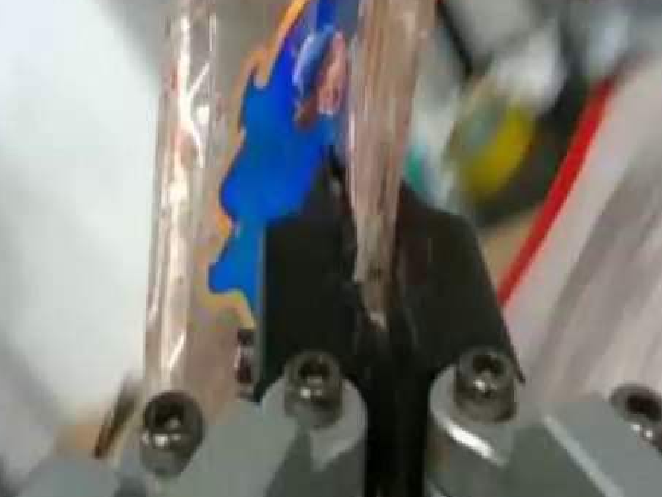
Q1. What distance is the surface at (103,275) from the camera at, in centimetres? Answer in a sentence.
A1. From the viewpoint of this photo, the surface at (103,275) is 91.4 centimetres away.

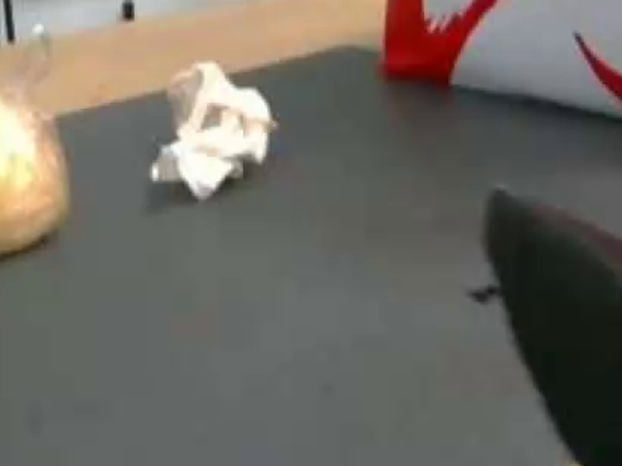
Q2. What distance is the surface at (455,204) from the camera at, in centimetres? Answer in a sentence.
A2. From the viewpoint of this photo, the surface at (455,204) is 39.7 centimetres away.

